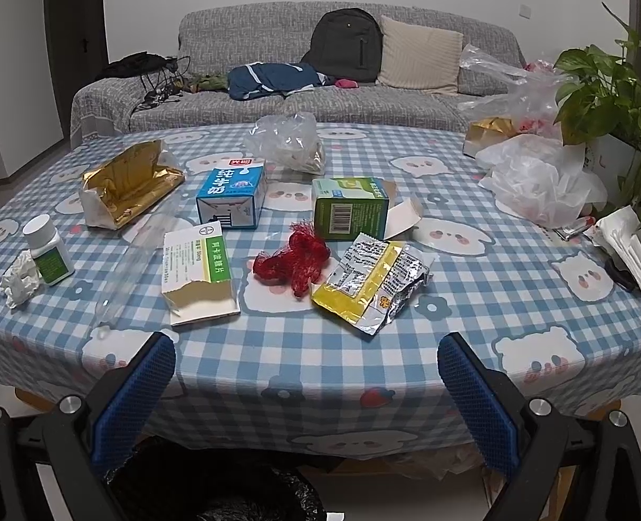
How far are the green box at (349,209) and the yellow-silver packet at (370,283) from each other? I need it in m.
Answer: About 0.090 meters.
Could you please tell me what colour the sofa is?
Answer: Mottled grey.
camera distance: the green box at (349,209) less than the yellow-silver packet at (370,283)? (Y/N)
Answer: N
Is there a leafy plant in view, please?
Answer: Yes, there is a green leafy plant on the right side of the photo.
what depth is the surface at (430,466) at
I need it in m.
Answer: 0.366 meters or so.
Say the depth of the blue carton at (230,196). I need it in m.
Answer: About 0.328 meters.
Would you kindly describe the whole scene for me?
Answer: A table with a checked, cartoon-patterned cloth holds scattered boxes, crumpled packets, plastic bags and a small white bottle. Behind it is a sofa with a backpack, a cushion and some cables and fabric items on it. Two dark gripper fingers with blue pads reach in from the bottom, and a black plastic bag sits below the table edge.
